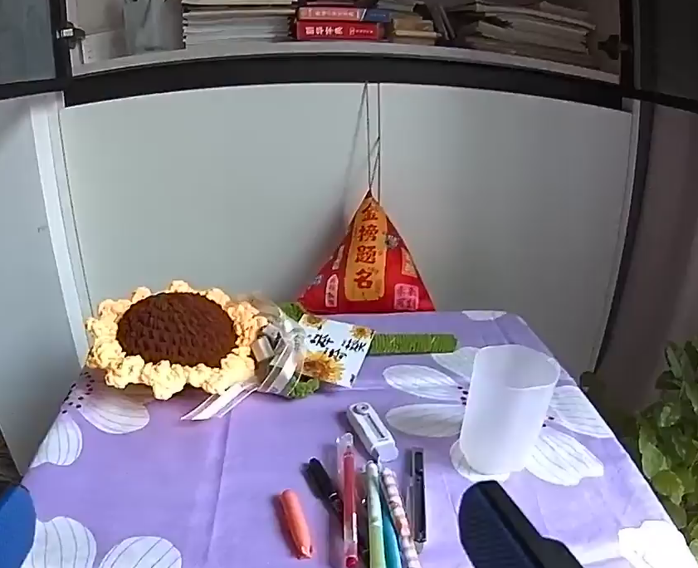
**If I'm looking through this camera, how far away is point (637, 105)?**
about 846 mm

**If I'm looking through this camera, how far away is point (361, 97)?**
about 772 mm

**If I'm looking through this camera, how far away is point (521, 338)?**
about 649 mm

**If I'm looking through this camera, how far away is point (633, 82)?**
about 819 mm

**If I'm looking through this camera, how far away is point (329, 277)?**
about 763 mm

**If I'm looking through this camera, how far away is point (573, 29)?**
about 879 mm

**What's the distance from my viewpoint to point (80, 116)?**
about 700 mm

**Kindly provide the distance between point (633, 82) and point (361, 97).**
about 545 mm

